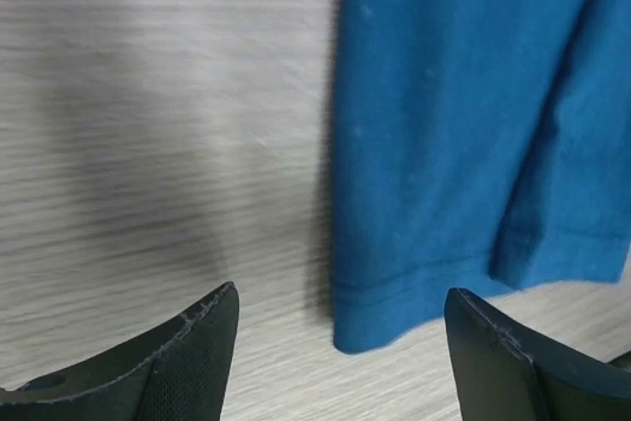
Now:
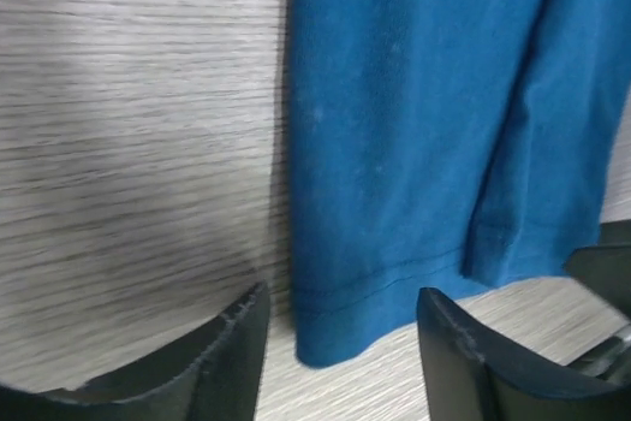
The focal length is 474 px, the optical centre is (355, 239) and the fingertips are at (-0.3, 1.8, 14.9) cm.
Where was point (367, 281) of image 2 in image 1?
[399, 279]
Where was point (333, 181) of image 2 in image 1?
[369, 189]
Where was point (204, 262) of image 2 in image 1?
[255, 257]
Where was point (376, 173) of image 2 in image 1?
[409, 183]
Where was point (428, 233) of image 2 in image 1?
[457, 237]
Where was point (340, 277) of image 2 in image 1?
[374, 274]
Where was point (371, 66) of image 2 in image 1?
[407, 89]
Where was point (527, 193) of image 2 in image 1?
[555, 201]
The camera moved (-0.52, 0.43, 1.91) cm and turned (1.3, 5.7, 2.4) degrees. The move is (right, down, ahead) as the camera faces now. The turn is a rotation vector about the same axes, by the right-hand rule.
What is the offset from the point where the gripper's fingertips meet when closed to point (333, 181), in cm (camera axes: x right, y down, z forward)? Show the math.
Match in image 1: (369, 189)
Lens distortion: small
Corrected for the turn = (369, 189) rotated by (-1.3, -5.7, -2.4) degrees = (320, 200)
Parallax in y = 200 - 181 = 19 px
Pixels from centre = 200 - 239 = -39 px
Depth = (focal length * move down - pixels from centre * move ahead) / parallax = (474 * 0.43 - (-39) * 1.91) / 19 = (203.82 - (-74.49)) / 19 = 278.31 / 19 = 14.6 cm
Right of the camera = (x - centre x) * depth / focal length = (333 - 355) * 14.6 / 474 = -0.7 cm
Down from the camera = (y - centre y) * depth / focal length = (181 - 239) * 14.6 / 474 = -1.8 cm
Offset = (right, down, depth) - fingertips = (-0.7, -1.8, 14.6) - (-0.3, 1.8, 14.9) = (-0.4, -3.6, -0.3) cm
If I closed now, would that point be between the fingertips? no
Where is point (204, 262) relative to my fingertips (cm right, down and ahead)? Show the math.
Match in image 1: (255, 257)
Lens distortion: small, but the parallax is too slight for a reliable depth
Depth ~ 13.5 cm
Right of the camera = (x - centre x) * depth / focal length = (204 - 355) * 13.5 / 474 = -4.3 cm
Down from the camera = (y - centre y) * depth / focal length = (262 - 239) * 13.5 / 474 = 0.7 cm
Offset = (right, down, depth) - fingertips = (-4.3, 0.7, 13.5) - (-0.3, 1.8, 14.9) = (-4.0, -1.1, -1.4) cm
If I closed now, would that point be between the fingertips? maybe
